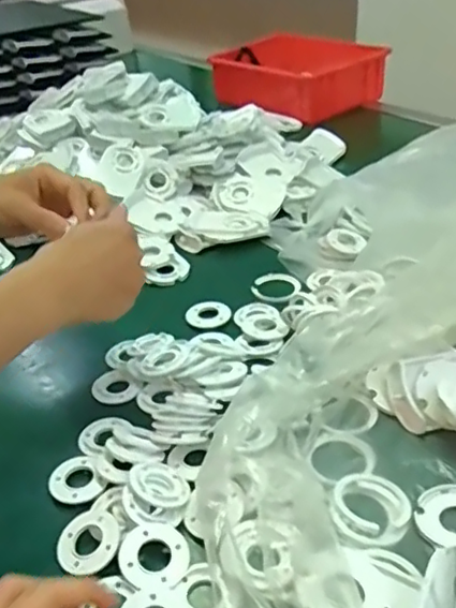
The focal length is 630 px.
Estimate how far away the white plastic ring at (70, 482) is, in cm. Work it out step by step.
Endpoints: (53, 498), (96, 466)
Real size ≈ 3.9 cm
Size in the image = √((96 - 53)² + (498 - 466)²) = 54 px
Distance = focal length · real size / size in the image = 630 · 3.9 / 54 = 45.5 cm
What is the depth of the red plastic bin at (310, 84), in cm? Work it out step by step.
Endpoints: (211, 67), (383, 90)
Real size ≈ 32.3 cm
Size in the image = √((383 - 211)² + (90 - 67)²) = 174 px
Distance = focal length · real size / size in the image = 630 · 32.3 / 174 = 116.9 cm
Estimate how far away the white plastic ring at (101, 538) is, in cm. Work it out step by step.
Endpoints: (88, 511), (88, 575)
Real size ≈ 4.3 cm
Size in the image = 575 - 511 = 64 px
Distance = focal length · real size / size in the image = 630 · 4.3 / 64 = 42.3 cm
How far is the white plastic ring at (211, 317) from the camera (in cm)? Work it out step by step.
Endpoints: (184, 319), (232, 313)
Real size ≈ 4.8 cm
Size in the image = √((232 - 184)² + (319 - 313)²) = 48 px
Distance = focal length · real size / size in the image = 630 · 4.8 / 48 = 63.0 cm
